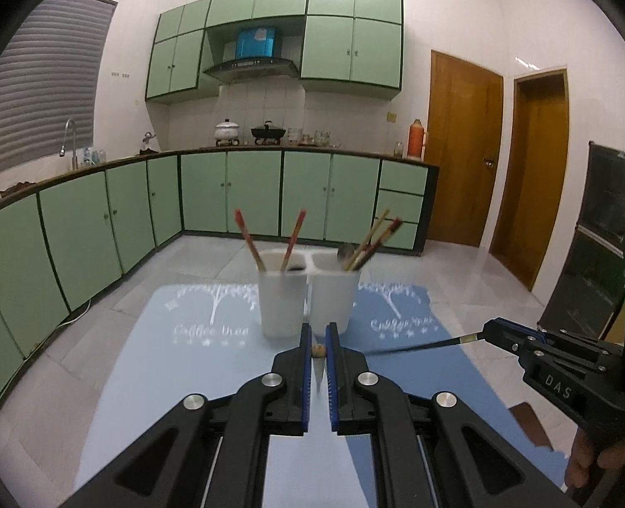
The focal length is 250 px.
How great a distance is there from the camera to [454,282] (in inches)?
65.88

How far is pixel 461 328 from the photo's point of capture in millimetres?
1190

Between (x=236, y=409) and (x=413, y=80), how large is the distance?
8.857ft

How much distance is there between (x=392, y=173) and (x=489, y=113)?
5.023 feet

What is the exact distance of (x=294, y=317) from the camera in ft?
1.241

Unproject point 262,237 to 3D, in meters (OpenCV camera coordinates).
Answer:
(-0.426, -0.141, 2.124)

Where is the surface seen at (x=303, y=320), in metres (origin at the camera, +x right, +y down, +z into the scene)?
(-0.015, 0.107, 0.397)

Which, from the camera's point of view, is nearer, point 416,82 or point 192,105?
point 416,82

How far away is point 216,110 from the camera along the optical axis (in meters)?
2.185

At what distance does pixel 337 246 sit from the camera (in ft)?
6.827

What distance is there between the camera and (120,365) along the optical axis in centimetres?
27.7

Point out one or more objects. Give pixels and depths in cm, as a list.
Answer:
- white two-compartment utensil holder (306, 302): 38.1 cm
- spoon (345, 251): 40.3 cm
- pale blue mat (186, 355): 32.7 cm

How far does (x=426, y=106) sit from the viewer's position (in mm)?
1974

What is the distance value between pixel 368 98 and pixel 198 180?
170.9 cm

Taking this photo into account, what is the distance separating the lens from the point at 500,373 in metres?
0.863

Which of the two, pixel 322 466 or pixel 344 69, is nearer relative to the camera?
pixel 322 466

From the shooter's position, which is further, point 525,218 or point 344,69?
point 525,218

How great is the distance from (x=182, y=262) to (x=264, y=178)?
0.902 metres
